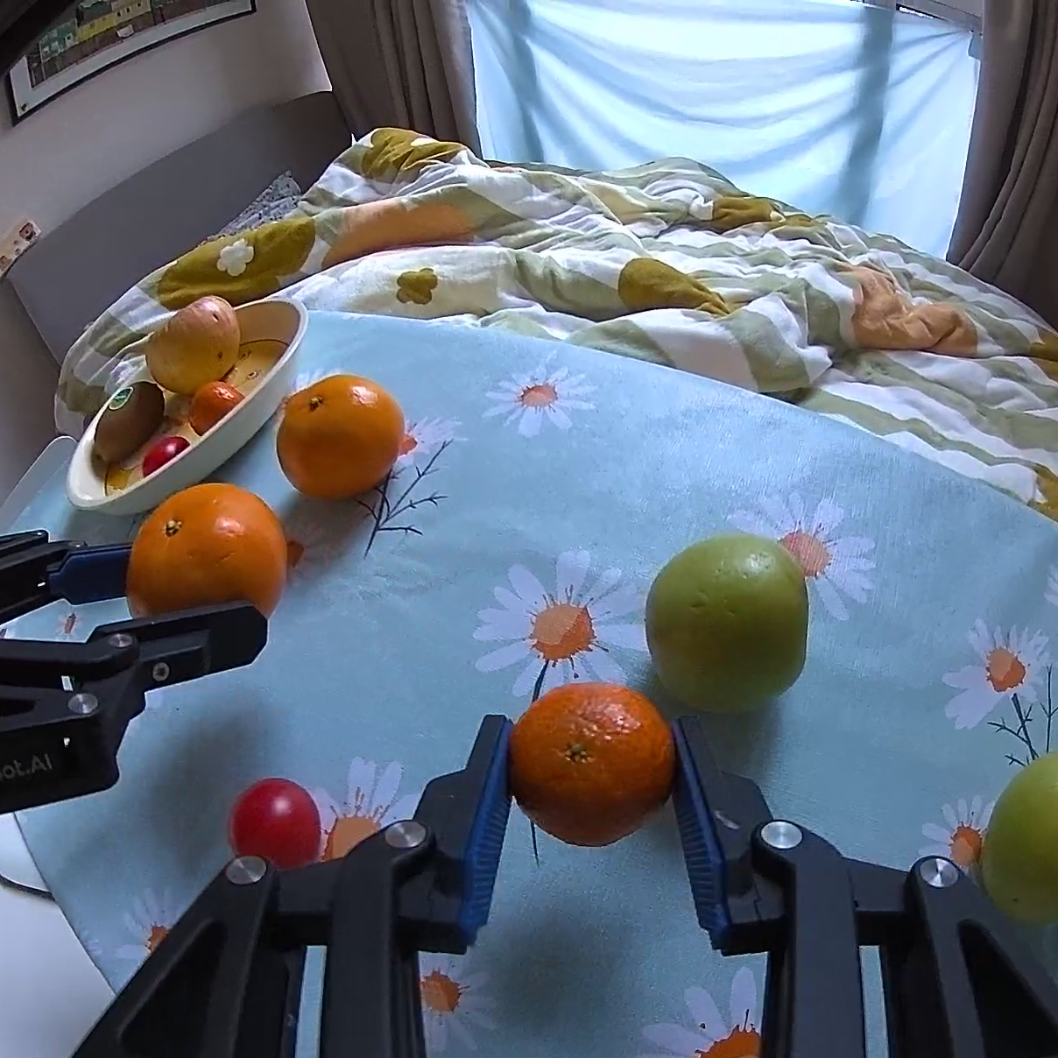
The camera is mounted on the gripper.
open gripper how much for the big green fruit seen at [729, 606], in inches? about 1.7 in
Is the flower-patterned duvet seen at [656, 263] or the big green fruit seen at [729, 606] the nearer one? the big green fruit
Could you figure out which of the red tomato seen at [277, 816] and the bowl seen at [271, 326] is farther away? the bowl
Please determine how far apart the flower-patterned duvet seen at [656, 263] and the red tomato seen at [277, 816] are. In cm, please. about 70.4 cm
